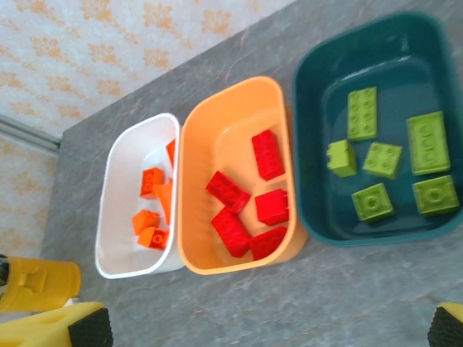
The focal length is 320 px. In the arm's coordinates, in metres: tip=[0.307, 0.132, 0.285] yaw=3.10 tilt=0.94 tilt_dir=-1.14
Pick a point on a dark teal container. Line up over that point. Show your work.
Dark teal container: at (398, 54)
Spot straight below the gripper: (415, 314)
Error right in the picture ≈ 0.026 m, after correcting for the viewing angle (in raw pixels, the point is left of the landing spot)
Error up in the picture ≈ 0.290 m
Picture right, in the arm's axes = (cos(yaw), sin(yaw)) = (cos(3.10), sin(3.10)) = (-0.999, 0.042)
Picture up, in the arm's axes = (-sin(yaw), cos(yaw)) = (-0.042, -0.999)
Move = error right · picture right + error up · picture up = 0.026 · (-0.999, 0.042) + 0.290 · (-0.042, -0.999) = (-0.038, -0.289) m
New position = tip + move = (0.307, 0.132) + (-0.038, -0.289) = (0.269, -0.157) m
Length of the move = √((-0.038)² + (-0.289)²) = 0.291 m
Lined up already (within 0.02 m)? 0.291 ≥ 0.02, so no
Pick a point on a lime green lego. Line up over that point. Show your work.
Lime green lego: at (429, 155)
Spot straight below the gripper: (415, 314)
Error right in the picture ≈ 0.038 m
Error up in the picture ≈ 0.156 m
Picture right, in the arm's axes = (cos(yaw), sin(yaw)) = (cos(3.10), sin(3.10)) = (-0.999, 0.042)
Picture up, in the arm's axes = (-sin(yaw), cos(yaw)) = (-0.042, -0.999)
Move = error right · picture right + error up · picture up = 0.038 · (-0.999, 0.042) + 0.156 · (-0.042, -0.999) = (-0.045, -0.154) m
New position = tip + move = (0.307, 0.132) + (-0.045, -0.154) = (0.262, -0.022) m
Length of the move = √((-0.045)² + (-0.154)²) = 0.160 m
Lined up already (within 0.02 m)? 0.160 ≥ 0.02, so no
